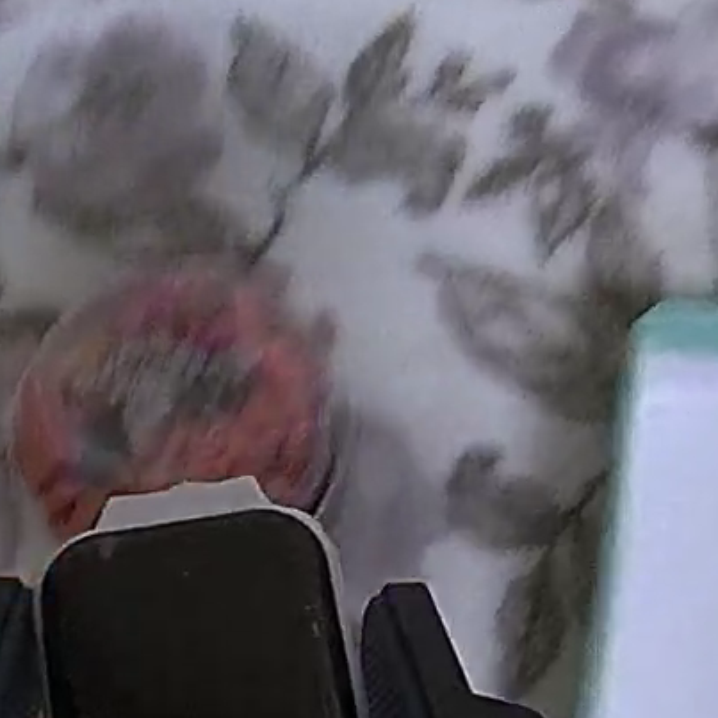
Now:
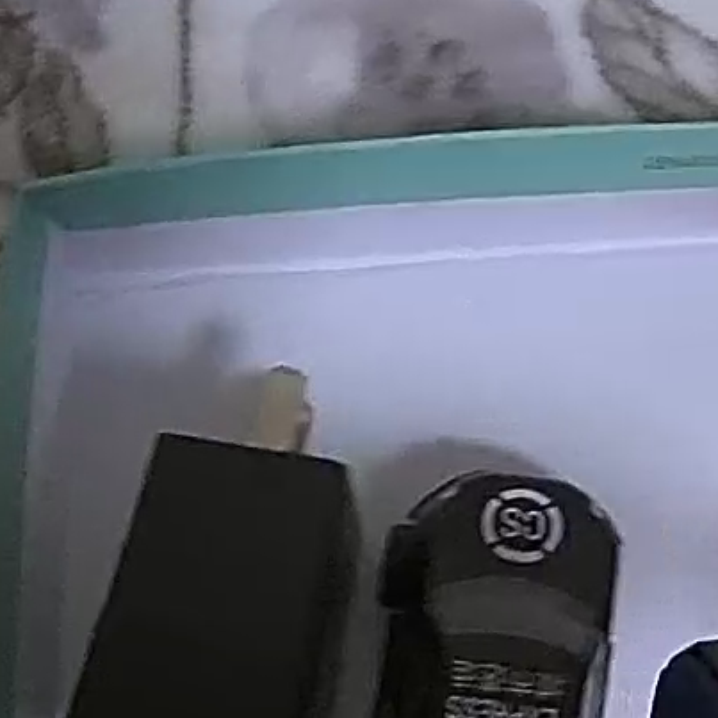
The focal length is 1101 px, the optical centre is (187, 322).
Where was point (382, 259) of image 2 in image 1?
out of view
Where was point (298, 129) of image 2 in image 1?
out of view
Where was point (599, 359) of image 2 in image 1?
out of view
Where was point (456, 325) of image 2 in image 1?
out of view
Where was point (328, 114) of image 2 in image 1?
out of view
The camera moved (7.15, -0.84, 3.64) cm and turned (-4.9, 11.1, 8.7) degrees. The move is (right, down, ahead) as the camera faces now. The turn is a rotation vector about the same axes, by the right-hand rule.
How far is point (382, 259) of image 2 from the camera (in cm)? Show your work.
In image 1: out of view, so can't triangulate
Estimated depth ≈ 18.6 cm
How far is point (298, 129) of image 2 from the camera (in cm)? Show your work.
In image 1: out of view, so can't triangulate
Estimated depth ≈ 20.4 cm
